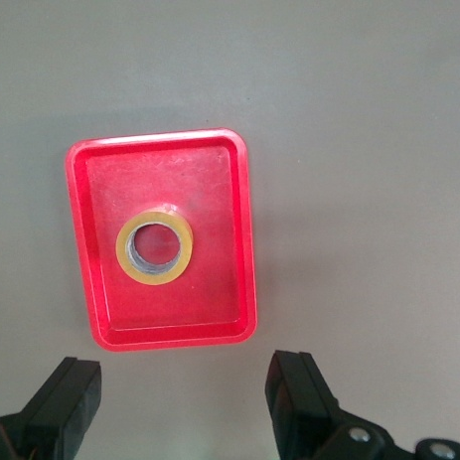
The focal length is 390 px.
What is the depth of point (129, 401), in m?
0.675
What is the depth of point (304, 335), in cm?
64.6
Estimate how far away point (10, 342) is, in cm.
65.1
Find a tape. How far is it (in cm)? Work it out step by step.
Pixel: (145, 272)
Endpoints: (127, 274), (183, 219)
Size in the image = √((183 − 127)² + (274 − 219)²) = 78 px
True size ≈ 11.7 cm
Distance from the camera = focal length × true size / size in the image = 390 × 11.7 / 78 = 58.5 cm
